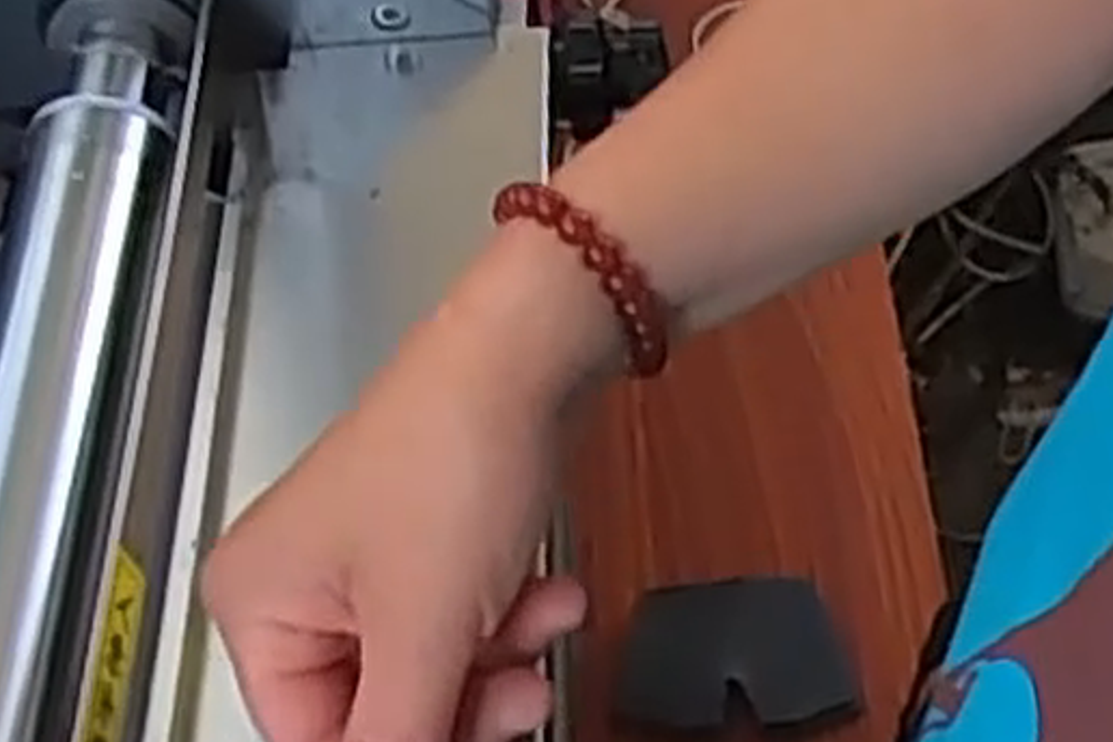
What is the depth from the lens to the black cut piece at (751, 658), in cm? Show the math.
Edges: (611, 680), (856, 666)
Actual size parallel to the image plane ≈ 9.0 cm
Apparent size = sqrt((856 - 611)^2 + (680 - 666)^2) = 245 px
Focal length ≈ 1650 px
Depth = focal length * actual size / apparent size = 1650 * 9.0 / 245 = 60.6 cm
